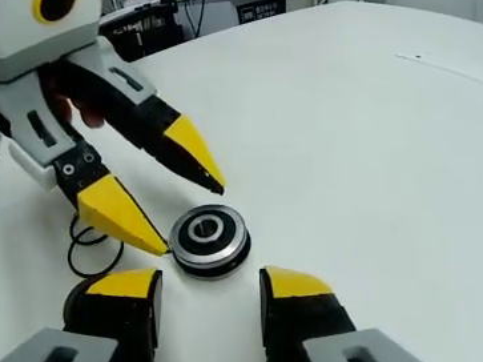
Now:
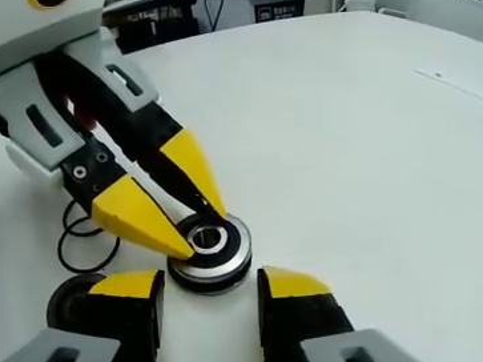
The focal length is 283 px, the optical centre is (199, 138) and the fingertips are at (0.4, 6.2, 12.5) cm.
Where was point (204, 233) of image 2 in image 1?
[203, 224]
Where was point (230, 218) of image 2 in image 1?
[225, 209]
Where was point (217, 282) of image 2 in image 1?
[216, 267]
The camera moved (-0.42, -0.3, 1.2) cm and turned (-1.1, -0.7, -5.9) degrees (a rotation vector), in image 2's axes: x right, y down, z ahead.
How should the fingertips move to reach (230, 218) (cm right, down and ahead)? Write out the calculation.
In image 1: (225, 209)
Lens distortion: too large to triangulate
Estimated depth ≈ 13.7 cm
Right of the camera ≈ 1.6 cm
Down from the camera ≈ 4.0 cm
From the fingertips = (right, down, depth) - fingertips = (1.6, 4.0, 13.7) - (0.4, 6.2, 12.5) = (1.2, -2.2, 1.2) cm
Would closing now pinch that exact spot? no
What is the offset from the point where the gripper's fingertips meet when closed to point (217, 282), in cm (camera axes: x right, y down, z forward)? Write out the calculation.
In image 1: (216, 267)
Lens distortion: too large to triangulate
Estimated depth ≈ 11.7 cm
Right of the camera ≈ 0.8 cm
Down from the camera ≈ 6.6 cm
From the fingertips = (right, down, depth) - fingertips = (0.8, 6.6, 11.7) - (0.4, 6.2, 12.5) = (0.4, 0.4, -0.8) cm
Would closing now pinch that exact spot? yes
